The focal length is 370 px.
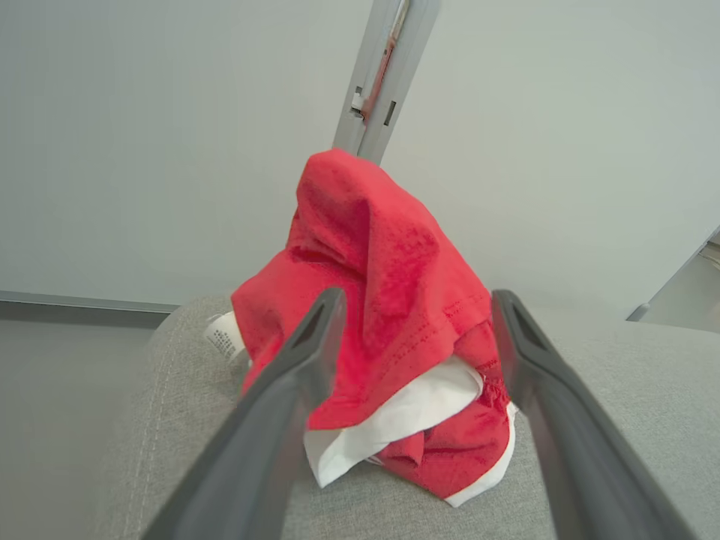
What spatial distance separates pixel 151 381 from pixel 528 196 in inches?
25.70

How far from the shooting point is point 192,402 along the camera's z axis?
25.8 centimetres

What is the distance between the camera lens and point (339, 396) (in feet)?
0.545

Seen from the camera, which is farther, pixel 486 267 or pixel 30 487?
pixel 486 267

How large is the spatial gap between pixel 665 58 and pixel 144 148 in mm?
821

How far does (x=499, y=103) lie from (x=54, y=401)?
2.580 ft

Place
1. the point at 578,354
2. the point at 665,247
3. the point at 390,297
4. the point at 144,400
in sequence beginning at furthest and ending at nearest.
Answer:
the point at 665,247
the point at 578,354
the point at 144,400
the point at 390,297

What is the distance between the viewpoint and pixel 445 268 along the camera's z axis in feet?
0.595

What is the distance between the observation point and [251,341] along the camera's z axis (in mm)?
215

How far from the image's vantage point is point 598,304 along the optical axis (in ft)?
3.114

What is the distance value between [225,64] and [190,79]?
0.047 meters

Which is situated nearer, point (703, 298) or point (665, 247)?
point (665, 247)

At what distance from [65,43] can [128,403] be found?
405mm

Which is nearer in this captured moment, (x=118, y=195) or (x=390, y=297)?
(x=390, y=297)

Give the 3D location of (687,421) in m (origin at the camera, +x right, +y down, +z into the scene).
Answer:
(0.366, 0.172, 0.362)

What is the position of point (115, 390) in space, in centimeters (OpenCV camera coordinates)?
(-36.5, 18.1, 58.8)

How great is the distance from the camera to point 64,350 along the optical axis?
61.4cm

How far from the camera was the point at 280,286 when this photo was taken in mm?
209

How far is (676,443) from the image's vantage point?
325 mm

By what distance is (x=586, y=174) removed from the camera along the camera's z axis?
2.185 feet

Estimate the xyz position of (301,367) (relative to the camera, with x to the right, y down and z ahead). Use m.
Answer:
(-0.013, 0.022, 0.085)

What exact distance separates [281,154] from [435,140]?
23.7cm

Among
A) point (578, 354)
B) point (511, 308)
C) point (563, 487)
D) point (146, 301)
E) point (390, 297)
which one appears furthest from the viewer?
point (146, 301)
